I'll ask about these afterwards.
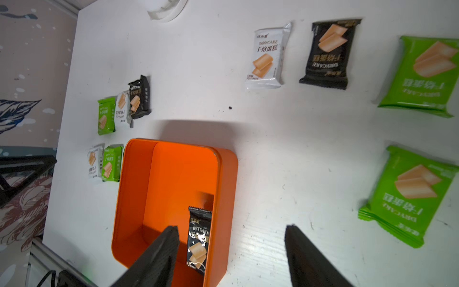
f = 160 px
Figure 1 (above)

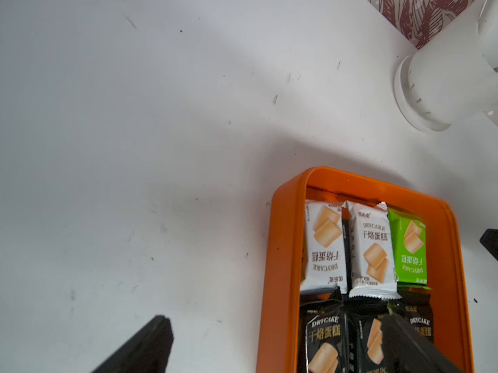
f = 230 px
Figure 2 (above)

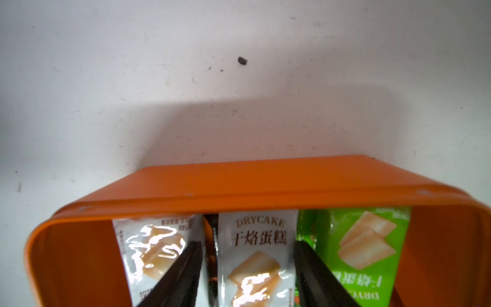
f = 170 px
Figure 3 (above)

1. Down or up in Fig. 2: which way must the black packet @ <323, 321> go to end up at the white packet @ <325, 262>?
Up
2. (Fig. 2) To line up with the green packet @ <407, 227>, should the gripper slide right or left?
Right
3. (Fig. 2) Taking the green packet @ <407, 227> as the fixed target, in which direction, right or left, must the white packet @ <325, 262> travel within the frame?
Right
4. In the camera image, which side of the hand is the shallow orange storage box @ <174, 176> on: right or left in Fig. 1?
Left
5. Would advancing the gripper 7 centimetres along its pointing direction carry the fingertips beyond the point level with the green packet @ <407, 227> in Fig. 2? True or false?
False
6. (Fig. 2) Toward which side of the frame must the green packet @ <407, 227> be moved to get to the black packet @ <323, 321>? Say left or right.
Left
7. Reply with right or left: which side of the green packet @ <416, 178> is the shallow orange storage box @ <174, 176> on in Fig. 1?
Left
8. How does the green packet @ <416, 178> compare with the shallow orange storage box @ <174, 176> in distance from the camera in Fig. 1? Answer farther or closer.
Closer
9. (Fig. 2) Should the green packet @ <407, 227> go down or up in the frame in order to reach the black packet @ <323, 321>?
Down
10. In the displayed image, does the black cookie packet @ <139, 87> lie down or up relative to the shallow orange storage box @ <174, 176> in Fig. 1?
Up
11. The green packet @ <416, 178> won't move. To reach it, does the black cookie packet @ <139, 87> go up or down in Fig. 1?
Down
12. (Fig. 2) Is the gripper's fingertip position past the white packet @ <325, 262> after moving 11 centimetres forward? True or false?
True
